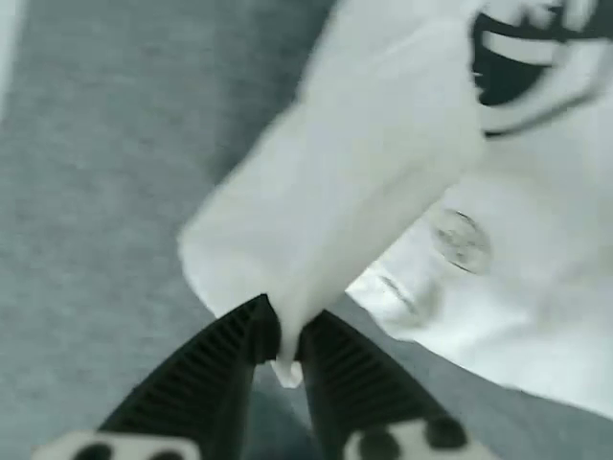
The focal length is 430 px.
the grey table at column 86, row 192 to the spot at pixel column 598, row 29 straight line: 12 inches
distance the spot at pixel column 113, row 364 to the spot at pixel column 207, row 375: 10 inches
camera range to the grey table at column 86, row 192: 12 inches
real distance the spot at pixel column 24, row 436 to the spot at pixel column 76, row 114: 11 inches
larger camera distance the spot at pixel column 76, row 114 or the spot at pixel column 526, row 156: the spot at pixel column 76, row 114
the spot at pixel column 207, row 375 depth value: 4 inches
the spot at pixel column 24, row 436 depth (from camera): 15 inches
